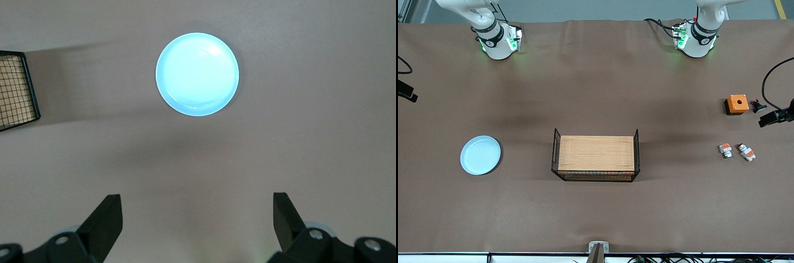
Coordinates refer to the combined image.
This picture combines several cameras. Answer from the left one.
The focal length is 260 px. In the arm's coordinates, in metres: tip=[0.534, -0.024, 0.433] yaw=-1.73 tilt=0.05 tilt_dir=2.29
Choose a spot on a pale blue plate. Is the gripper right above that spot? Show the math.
Pale blue plate: at (197, 74)
Going straight down, the gripper lands at: (214, 100)
Gap right in the image ≈ -0.039 m
Gap up in the image ≈ 0.061 m
Image right, in the arm's axes = (cos(yaw), sin(yaw)) = (cos(-1.73), sin(-1.73)) = (-0.159, -0.987)
Image up, in the arm's axes = (-sin(yaw), cos(yaw)) = (0.987, -0.159)
Move = gap right · image right + gap up · image up = -0.039 · (-0.159, -0.987) + 0.061 · (0.987, -0.159) = (0.066, 0.029) m
New position = tip + move = (0.534, -0.024) + (0.066, 0.029) = (0.600, 0.005) m
Length of the move = √(0.066² + 0.029²) = 0.072 m
Lined up (within 0.02 m)? 0.072 ≥ 0.02, so no
